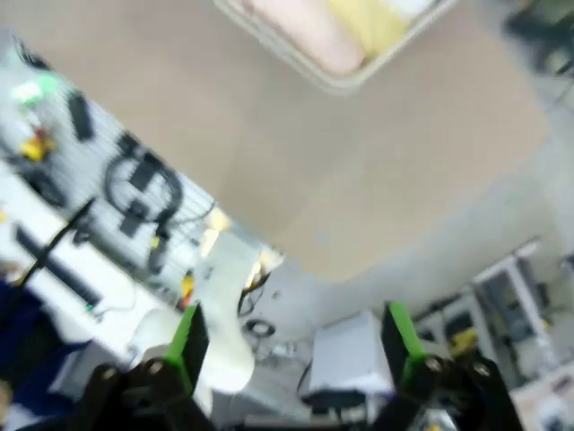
1. what depth is the spot at pixel x=37, y=300 at
[feet]
Approximately 4.0 feet
2. What's the straight distance from the spot at pixel x=276, y=396 over to the spot at pixel x=266, y=312 in feet?
Approximately 4.9 feet
3. From the camera, how far is the spot at pixel x=254, y=179 in feet?
Approximately 2.0 feet
4. Does the spot at pixel x=411, y=87 appear closer to the camera than the spot at pixel x=383, y=286 in this picture? Yes or no?
Yes
5. Ranking the spot at pixel x=276, y=396 and the spot at pixel x=266, y=312 by distance from the camera, which comes out farther?
The spot at pixel x=276, y=396
6. please estimate depth for the spot at pixel x=287, y=330
[feet]
Approximately 7.7 feet
